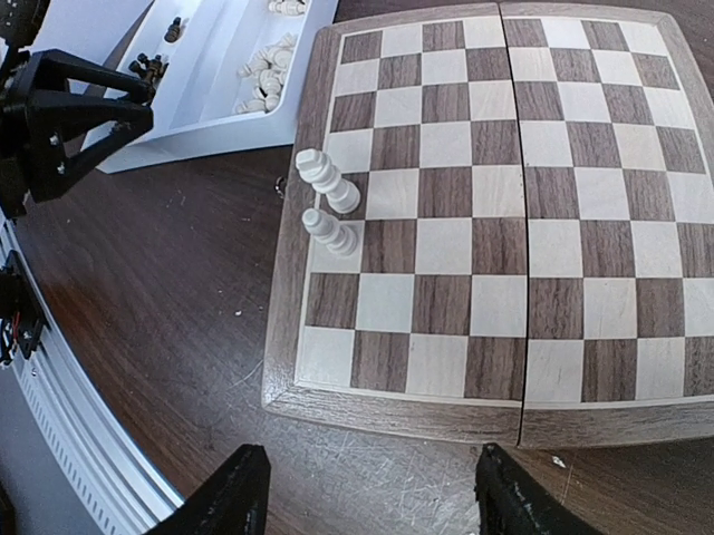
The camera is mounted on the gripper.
**Question:** Measure the width of the cream-white rook at 318,172 from the image. In millimeters, please.
**Answer:** 16 millimetres

